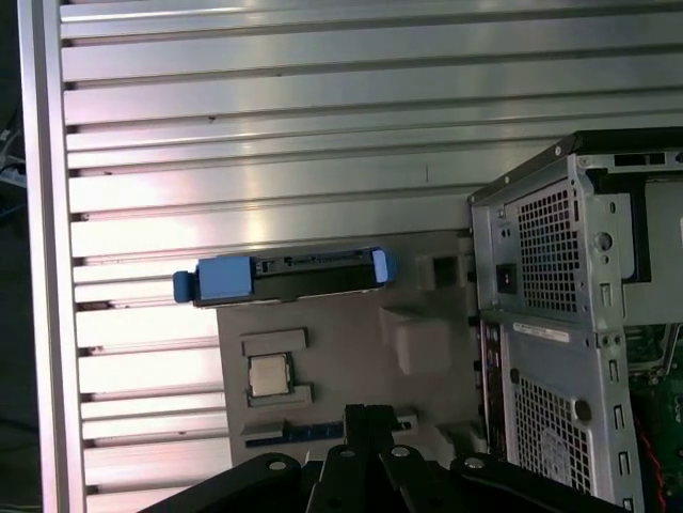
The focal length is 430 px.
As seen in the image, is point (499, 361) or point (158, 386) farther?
point (158, 386)

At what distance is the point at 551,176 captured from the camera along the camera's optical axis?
0.257m

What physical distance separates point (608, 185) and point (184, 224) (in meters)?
0.321

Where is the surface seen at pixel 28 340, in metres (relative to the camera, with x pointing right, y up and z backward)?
(-0.876, -0.222, -1.180)

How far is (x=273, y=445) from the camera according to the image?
35.5cm

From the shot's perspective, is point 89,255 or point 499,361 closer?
point 499,361

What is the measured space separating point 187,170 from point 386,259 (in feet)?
0.803

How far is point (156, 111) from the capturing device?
1.255 feet

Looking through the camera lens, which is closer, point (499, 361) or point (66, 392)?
point (499, 361)

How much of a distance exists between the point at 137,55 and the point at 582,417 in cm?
44.5

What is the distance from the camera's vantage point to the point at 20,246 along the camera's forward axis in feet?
3.901

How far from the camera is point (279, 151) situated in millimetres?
383

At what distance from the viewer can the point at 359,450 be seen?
11.7 centimetres

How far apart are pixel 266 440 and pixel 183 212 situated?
209mm

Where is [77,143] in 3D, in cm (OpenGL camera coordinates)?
(-23.7, 10.6, -37.9)

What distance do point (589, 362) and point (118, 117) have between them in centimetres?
41.1

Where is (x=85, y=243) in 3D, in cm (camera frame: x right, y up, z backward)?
(-22.6, 1.6, -37.5)

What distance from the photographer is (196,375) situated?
37.3cm

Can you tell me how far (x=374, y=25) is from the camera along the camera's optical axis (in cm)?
38.9

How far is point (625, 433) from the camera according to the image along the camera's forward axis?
0.670 feet

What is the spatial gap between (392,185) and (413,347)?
0.191 meters
